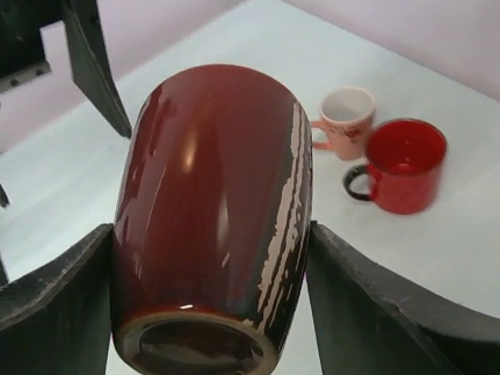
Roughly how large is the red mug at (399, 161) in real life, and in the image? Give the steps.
Real size: about 11.1 cm
Endpoints: (381, 207), (416, 120)
Size in the image = sqrt((416 - 381)^2 + (207 - 120)^2) = 94 px
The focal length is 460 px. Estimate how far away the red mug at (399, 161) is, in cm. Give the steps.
Distance from the camera = focal length * real size / size in the image = 460 * 11.1 / 94 = 54.3 cm
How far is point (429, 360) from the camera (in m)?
0.06
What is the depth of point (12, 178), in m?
0.82
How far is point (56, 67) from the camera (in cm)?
89.9
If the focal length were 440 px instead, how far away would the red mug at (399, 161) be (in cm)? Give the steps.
Distance from the camera = focal length * real size / size in the image = 440 * 11.1 / 94 = 52.0 cm
